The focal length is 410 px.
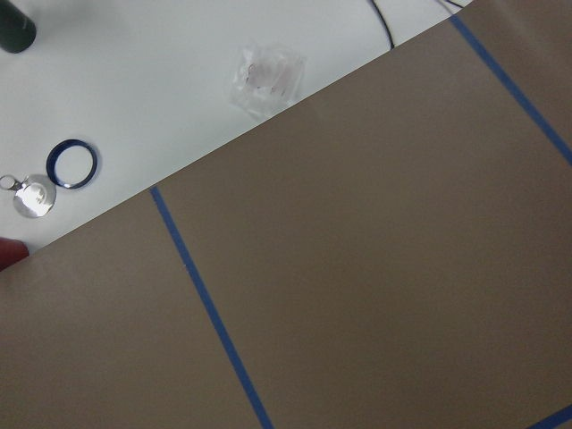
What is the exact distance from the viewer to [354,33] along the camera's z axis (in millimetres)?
601

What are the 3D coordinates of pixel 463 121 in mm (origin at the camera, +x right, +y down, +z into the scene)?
(191, -102, 447)

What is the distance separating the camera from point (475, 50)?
0.46 metres

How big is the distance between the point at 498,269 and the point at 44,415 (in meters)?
0.50

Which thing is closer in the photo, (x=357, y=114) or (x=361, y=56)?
(x=357, y=114)

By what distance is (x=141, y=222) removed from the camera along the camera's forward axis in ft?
1.57

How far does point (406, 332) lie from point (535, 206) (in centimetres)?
18.3

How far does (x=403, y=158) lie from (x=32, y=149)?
56.1 cm

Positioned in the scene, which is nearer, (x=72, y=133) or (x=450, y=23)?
(x=450, y=23)

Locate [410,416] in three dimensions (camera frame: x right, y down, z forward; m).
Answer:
(0.119, 0.191, 0.397)

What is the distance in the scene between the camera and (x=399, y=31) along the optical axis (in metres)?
0.59

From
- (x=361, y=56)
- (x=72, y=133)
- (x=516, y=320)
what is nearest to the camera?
(x=516, y=320)

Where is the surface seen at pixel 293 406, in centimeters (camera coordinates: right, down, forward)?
(0.7, 19.0, 41.4)

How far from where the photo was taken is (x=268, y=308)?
0.44m

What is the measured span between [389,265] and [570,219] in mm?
184

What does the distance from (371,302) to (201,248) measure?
0.19 m

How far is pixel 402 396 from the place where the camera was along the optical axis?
0.40 m

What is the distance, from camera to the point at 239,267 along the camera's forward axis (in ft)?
1.48

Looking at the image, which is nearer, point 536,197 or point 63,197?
point 536,197

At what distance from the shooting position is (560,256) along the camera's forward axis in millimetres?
405

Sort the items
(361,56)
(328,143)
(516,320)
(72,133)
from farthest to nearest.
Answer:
(72,133) > (361,56) > (328,143) > (516,320)

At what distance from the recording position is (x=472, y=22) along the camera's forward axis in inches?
18.51

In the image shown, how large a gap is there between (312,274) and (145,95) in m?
0.40
